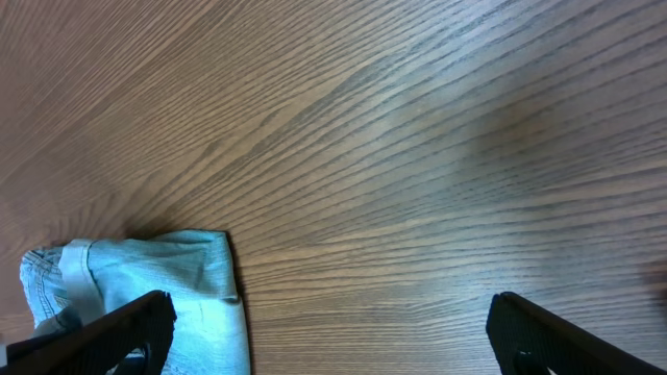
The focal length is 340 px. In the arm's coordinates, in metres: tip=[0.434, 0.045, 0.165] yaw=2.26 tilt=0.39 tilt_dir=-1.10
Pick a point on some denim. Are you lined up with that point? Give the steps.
Denim: pixel (84, 276)
Spot straight below the gripper: (420, 160)
Error right in the image ≈ -0.316 m
Error up in the image ≈ -0.141 m
Image right, in the arm's axes = (cos(yaw), sin(yaw)) = (cos(2.26), sin(2.26)) = (-0.636, 0.772)
Image up, in the arm's axes = (-sin(yaw), cos(yaw)) = (-0.772, -0.636)
Move = error right * image right + error up * image up = -0.316 * (-0.636, 0.772) + (-0.141) * (-0.772, -0.636) = (0.310, -0.154) m
New position = tip + move = (0.434, 0.045) + (0.310, -0.154) = (0.744, -0.109) m
Distance to move = sqrt(0.310^2 + (-0.154)^2) = 0.346 m
Lined up (within 0.02 m)? 0.346 >= 0.02, so no
